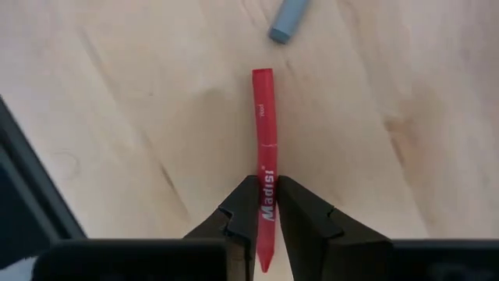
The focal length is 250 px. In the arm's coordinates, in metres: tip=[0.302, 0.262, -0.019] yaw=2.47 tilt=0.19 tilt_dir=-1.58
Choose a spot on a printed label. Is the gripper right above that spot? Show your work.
Printed label: pixel (267, 204)
Where the gripper would land: (272, 185)
Error right in the picture ≈ -0.002 m
Error up in the picture ≈ -0.003 m
Picture right, in the arm's axes = (cos(yaw), sin(yaw)) = (cos(2.47), sin(2.47)) = (-0.783, 0.622)
Picture up, in the arm's axes = (-sin(yaw), cos(yaw)) = (-0.622, -0.783)
Move = error right × picture right + error up × picture up = -0.002 × (-0.783, 0.622) + (-0.003) × (-0.622, -0.783) = (0.003, 0.001) m
Goal = tip + move = (0.302, 0.262) + (0.003, 0.001) = (0.305, 0.263) m
Distance to move = √(0.003² + 0.001²) = 0.003 m
Lined up (within 0.02 m)? 0.003 < 0.02, so yes
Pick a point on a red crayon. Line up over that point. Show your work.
Red crayon: pixel (263, 133)
Where the gripper would land: (272, 185)
Error right in the picture ≈ -0.003 m
Error up in the picture ≈ 0.025 m
Picture right, in the arm's axes = (cos(yaw), sin(yaw)) = (cos(2.47), sin(2.47)) = (-0.783, 0.622)
Picture up, in the arm's axes = (-sin(yaw), cos(yaw)) = (-0.622, -0.783)
Move = error right × picture right + error up × picture up = -0.003 × (-0.783, 0.622) + 0.025 × (-0.622, -0.783) = (-0.013, -0.021) m
Goal = tip + move = (0.302, 0.262) + (-0.013, -0.021) = (0.289, 0.241) m
Distance to move = √((-0.013)² + (-0.021)²) = 0.025 m
Lined up before moving (within 0.02 m)? 0.025 ≥ 0.02, so no
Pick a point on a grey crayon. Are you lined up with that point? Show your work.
Grey crayon: pixel (288, 19)
Where the gripper would land: (272, 185)
Error right in the picture ≈ 0.004 m
Error up in the picture ≈ 0.064 m
Picture right, in the arm's axes = (cos(yaw), sin(yaw)) = (cos(2.47), sin(2.47)) = (-0.783, 0.622)
Picture up, in the arm's axes = (-sin(yaw), cos(yaw)) = (-0.622, -0.783)
Move = error right × picture right + error up × picture up = 0.004 × (-0.783, 0.622) + 0.064 × (-0.622, -0.783) = (-0.043, -0.048) m
Goal = tip + move = (0.302, 0.262) + (-0.043, -0.048) = (0.259, 0.214) m
Distance to move = √((-0.043)² + (-0.048)²) = 0.064 m
Lined up (within 0.02 m)? 0.064 ≥ 0.02, so no
